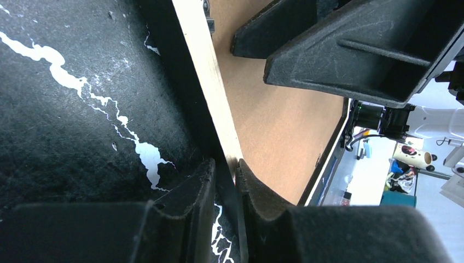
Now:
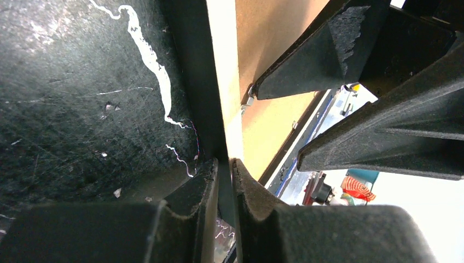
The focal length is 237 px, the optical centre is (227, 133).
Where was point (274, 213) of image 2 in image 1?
on the gripper
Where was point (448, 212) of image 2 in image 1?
out of view
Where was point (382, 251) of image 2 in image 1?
on the gripper
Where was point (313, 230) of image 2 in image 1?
on the gripper
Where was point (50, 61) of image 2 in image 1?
out of view
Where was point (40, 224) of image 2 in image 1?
on the gripper
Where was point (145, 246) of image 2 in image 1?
on the gripper
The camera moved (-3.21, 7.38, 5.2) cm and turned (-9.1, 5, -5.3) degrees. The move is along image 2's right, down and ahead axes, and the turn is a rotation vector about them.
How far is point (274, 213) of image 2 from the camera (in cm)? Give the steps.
Same point in image 1: it moves with the camera, so can't triangulate
Depth by eye ≈ 3.6 cm
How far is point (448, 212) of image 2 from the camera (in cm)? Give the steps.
Same point in image 1: out of view, so can't triangulate
Depth by eye ≈ 220.9 cm
